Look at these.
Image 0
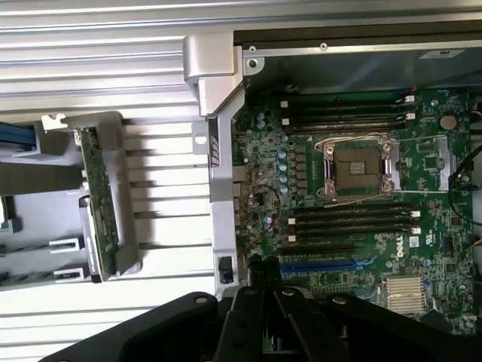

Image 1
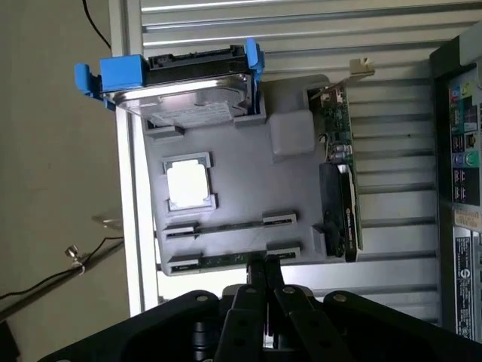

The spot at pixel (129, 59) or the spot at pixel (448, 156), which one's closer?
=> The spot at pixel (129, 59)
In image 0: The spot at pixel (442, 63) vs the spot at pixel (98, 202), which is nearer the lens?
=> The spot at pixel (442, 63)
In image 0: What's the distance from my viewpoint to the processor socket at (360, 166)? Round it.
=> 14 inches
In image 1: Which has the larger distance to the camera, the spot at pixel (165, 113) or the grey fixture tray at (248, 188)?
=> The grey fixture tray at (248, 188)
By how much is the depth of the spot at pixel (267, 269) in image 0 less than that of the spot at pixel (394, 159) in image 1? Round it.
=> 8 inches
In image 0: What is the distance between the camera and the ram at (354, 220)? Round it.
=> 14 inches
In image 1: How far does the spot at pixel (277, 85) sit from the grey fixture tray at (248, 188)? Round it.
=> 5 inches
